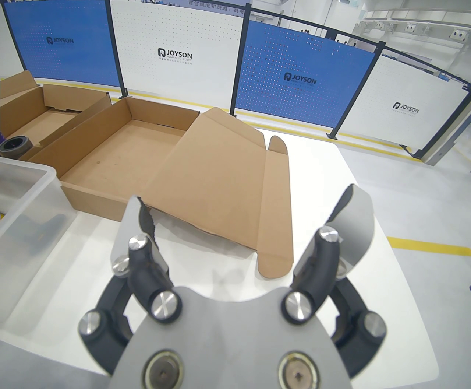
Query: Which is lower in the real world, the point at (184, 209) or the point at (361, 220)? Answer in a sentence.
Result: The one that's lower is the point at (184, 209).
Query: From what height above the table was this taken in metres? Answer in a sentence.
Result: The lens's height over the table is 0.279m.
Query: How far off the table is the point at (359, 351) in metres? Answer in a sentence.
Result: Measured up from the table, the point at (359, 351) is at 0.209m.
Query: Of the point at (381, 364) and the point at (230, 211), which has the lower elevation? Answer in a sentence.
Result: Of the point at (381, 364) and the point at (230, 211), the point at (381, 364) is lower.
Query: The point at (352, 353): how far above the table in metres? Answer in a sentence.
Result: Relative to the table, the height of the point at (352, 353) is 0.208m.
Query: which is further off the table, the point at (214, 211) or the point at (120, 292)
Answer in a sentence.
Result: Of the point at (214, 211) and the point at (120, 292), the point at (120, 292) is higher.
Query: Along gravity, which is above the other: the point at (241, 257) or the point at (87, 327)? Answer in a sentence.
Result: Of the point at (241, 257) and the point at (87, 327), the point at (87, 327) is higher.
